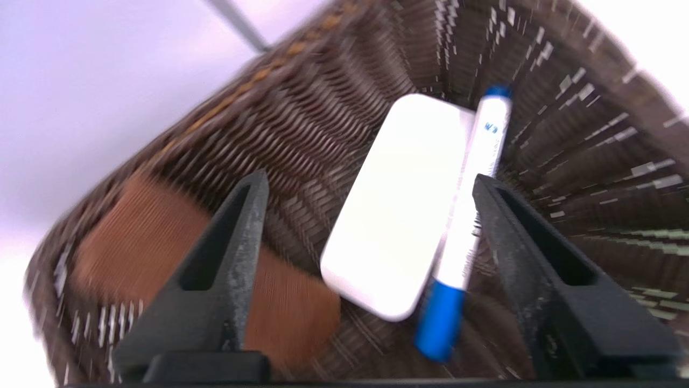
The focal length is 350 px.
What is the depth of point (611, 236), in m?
0.168
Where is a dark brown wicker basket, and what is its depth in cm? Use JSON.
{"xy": [594, 162], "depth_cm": 15.8}
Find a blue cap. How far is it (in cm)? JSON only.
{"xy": [438, 326], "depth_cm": 18.2}
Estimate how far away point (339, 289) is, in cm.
20.7
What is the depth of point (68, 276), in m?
0.195
